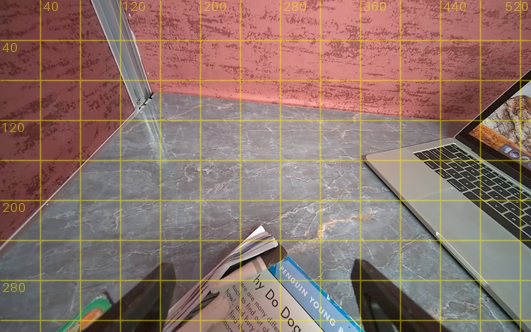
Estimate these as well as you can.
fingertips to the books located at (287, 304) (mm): 85
